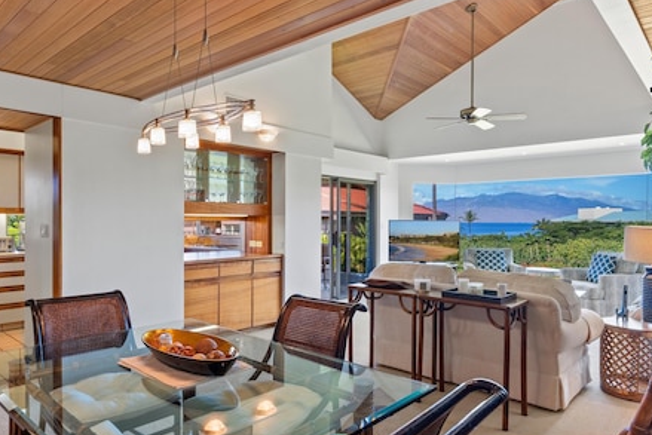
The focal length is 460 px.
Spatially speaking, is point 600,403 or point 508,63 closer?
point 600,403

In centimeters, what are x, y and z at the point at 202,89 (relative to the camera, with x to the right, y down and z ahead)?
(-136, -140, 506)

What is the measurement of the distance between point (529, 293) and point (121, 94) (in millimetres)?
3947

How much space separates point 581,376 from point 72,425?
12.1 ft

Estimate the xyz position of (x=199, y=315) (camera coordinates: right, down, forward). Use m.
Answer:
(-1.44, 1.11, 5.19)

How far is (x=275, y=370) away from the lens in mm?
2279

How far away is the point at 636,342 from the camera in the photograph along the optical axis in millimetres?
3602

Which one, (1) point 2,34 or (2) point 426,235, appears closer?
(1) point 2,34

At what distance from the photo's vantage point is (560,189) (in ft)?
28.8

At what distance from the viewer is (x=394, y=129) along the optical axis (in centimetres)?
900

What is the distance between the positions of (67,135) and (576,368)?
4664 millimetres

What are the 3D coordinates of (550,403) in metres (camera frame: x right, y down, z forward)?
(1.60, 1.33, 3.34)

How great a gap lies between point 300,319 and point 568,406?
2226mm

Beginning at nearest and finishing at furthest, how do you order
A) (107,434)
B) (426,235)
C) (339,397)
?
(107,434) < (339,397) < (426,235)

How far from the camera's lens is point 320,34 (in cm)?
301

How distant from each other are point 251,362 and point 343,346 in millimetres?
487

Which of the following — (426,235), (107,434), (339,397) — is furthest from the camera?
(426,235)

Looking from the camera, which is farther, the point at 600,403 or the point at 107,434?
the point at 600,403

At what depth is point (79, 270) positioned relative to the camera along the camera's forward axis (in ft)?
13.4

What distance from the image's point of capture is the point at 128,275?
176 inches

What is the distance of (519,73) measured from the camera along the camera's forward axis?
7.36m

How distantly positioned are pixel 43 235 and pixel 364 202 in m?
6.00

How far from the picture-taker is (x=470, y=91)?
25.9ft
